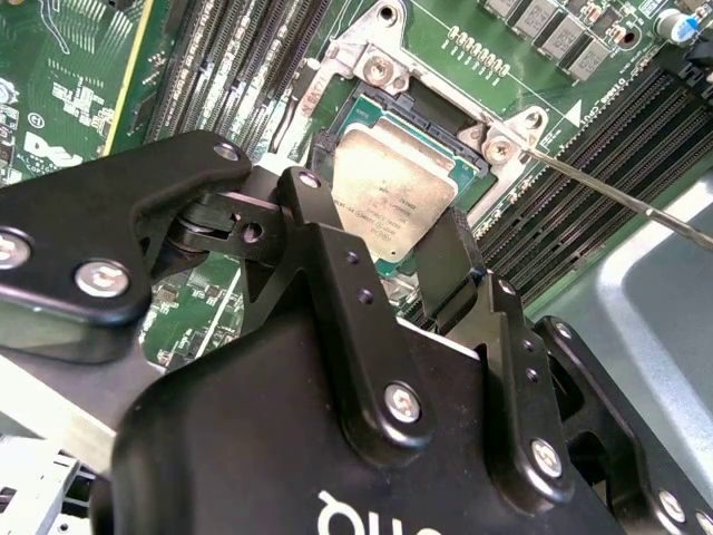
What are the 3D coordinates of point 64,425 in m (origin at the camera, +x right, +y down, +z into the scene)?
(-0.040, 0.022, 0.060)

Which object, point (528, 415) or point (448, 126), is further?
point (448, 126)

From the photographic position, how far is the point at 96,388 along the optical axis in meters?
0.062

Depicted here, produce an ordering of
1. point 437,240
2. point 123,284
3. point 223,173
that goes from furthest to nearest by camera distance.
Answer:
point 437,240
point 223,173
point 123,284

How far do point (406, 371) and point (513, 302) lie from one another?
0.056 metres

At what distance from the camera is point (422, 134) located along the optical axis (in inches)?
5.56

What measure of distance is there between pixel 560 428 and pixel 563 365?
3.6 cm

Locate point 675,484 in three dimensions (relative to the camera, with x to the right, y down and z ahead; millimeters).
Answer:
(67, 46, 91)

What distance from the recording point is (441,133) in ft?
0.468

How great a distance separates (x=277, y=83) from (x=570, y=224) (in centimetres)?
11.6

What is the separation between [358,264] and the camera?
0.296 ft

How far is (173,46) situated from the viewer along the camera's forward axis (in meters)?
0.127

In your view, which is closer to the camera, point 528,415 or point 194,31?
point 528,415

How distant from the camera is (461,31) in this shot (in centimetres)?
12.7

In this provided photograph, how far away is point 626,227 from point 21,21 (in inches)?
8.39

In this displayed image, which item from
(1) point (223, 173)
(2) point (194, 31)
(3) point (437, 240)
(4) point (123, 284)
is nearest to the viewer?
(4) point (123, 284)

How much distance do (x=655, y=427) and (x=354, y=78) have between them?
14.0 cm

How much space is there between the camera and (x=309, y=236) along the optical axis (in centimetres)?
9.5

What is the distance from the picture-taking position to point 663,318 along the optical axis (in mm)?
149

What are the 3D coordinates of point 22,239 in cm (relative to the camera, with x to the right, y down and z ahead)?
(-4.7, -0.4, 6.2)

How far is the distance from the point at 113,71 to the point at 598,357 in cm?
19.2

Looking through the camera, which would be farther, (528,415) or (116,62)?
(116,62)

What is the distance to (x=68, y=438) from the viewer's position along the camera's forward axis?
0.061 metres
